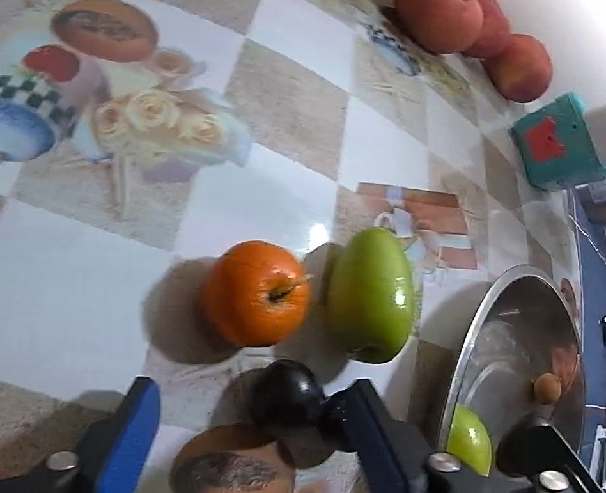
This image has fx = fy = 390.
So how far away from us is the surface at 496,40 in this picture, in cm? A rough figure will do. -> about 31 cm
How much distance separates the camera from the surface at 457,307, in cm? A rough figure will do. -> about 22 cm
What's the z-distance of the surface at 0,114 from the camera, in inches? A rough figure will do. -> about 4 in
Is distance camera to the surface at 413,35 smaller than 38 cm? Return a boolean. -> true
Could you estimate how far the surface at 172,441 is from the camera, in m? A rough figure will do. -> about 0.12 m
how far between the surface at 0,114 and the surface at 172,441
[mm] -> about 142 mm
